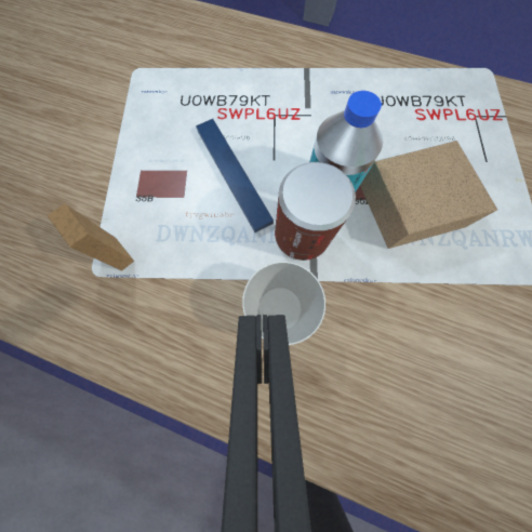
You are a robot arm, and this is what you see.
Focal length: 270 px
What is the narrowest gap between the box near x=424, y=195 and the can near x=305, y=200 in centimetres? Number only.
6.5
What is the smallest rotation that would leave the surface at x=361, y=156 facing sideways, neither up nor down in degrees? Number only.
37
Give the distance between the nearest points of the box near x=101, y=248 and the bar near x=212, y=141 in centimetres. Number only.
15.8
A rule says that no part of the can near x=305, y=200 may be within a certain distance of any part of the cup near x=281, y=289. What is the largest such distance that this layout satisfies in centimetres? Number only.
2.5
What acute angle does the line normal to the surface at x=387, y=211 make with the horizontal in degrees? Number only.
0
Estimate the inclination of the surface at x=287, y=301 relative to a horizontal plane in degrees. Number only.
0
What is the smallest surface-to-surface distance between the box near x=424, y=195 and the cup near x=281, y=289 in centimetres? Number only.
12.2
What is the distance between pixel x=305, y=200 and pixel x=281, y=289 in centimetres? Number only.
12.7
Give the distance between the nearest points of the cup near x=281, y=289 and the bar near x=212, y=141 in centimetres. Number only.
7.2
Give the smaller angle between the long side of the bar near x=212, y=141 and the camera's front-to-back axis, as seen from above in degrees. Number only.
29
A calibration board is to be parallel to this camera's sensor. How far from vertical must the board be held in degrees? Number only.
75
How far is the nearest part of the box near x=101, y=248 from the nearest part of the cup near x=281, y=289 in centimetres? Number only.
15.9
